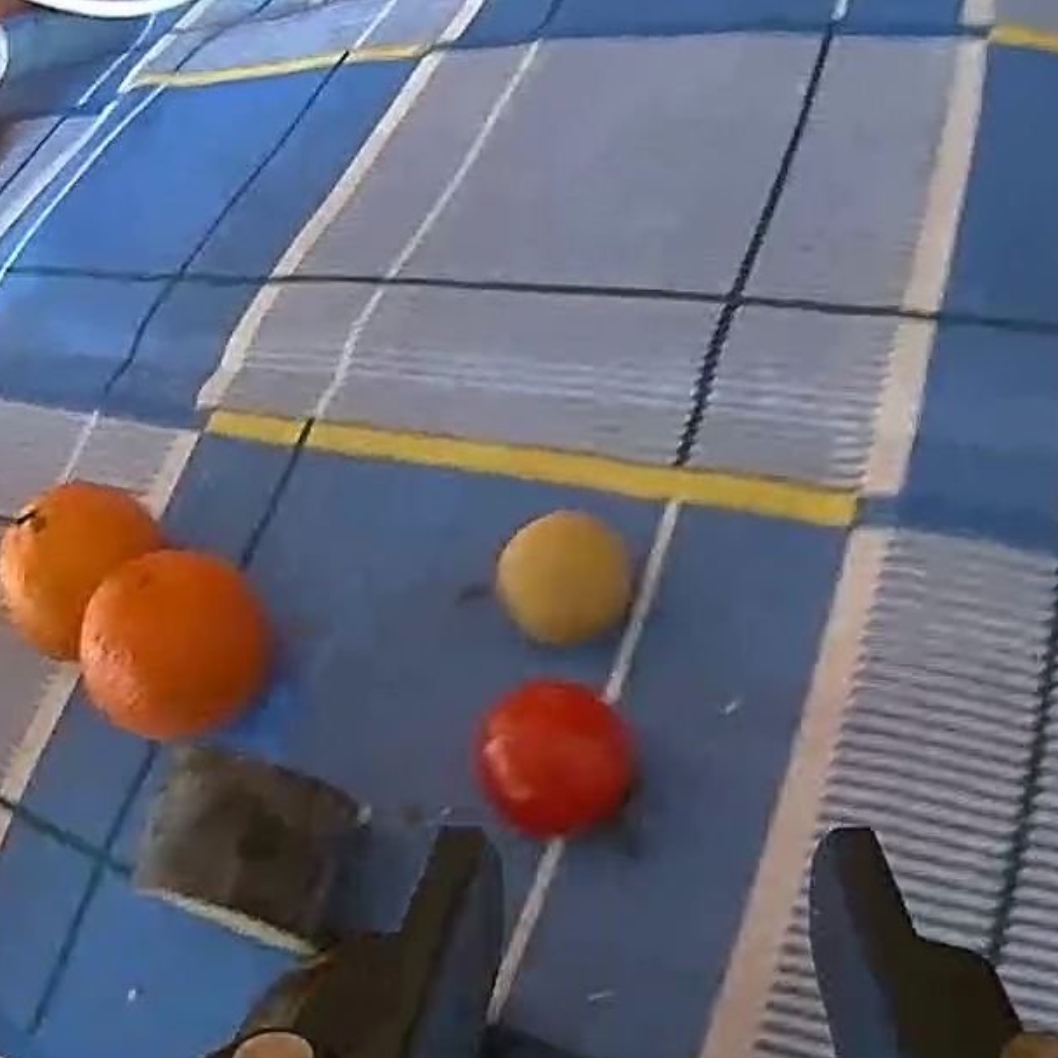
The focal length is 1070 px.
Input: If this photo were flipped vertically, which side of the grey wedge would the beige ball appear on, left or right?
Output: right
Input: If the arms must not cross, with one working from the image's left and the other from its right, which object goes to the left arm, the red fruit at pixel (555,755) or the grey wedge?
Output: the grey wedge
